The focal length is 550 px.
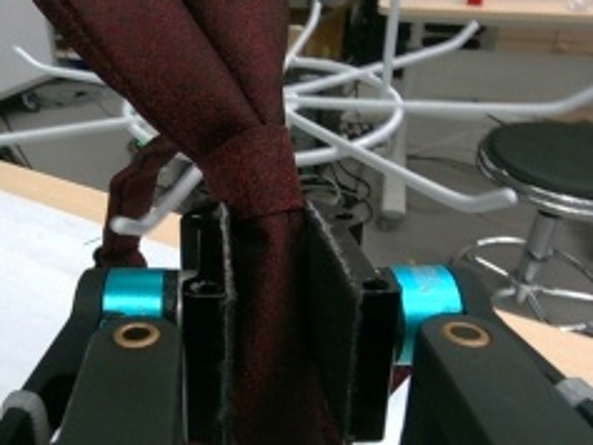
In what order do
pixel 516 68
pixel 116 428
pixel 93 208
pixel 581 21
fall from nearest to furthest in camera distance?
pixel 116 428 < pixel 93 208 < pixel 581 21 < pixel 516 68

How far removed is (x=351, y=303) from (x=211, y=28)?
0.05 meters

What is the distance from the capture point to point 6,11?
2068 mm

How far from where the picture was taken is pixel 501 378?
6.5 cm

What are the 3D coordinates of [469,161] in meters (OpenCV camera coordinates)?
(0.596, -0.216, 2.045)

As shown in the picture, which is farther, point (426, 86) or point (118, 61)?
point (426, 86)

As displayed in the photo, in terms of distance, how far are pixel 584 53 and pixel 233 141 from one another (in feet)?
5.97

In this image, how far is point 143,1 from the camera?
0.286ft

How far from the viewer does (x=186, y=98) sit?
3.67 inches

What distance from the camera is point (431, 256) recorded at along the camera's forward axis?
1.57 meters

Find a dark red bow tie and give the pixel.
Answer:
(231, 68)

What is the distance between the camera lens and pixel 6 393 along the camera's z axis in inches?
12.55

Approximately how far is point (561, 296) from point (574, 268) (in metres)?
0.19

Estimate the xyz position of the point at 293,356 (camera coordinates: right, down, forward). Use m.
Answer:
(-0.001, 0.024, 0.096)

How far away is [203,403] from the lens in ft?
0.26

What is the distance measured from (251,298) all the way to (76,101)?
2572 millimetres

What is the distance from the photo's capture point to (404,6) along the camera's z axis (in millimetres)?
1309

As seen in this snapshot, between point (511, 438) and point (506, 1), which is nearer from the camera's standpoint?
point (511, 438)
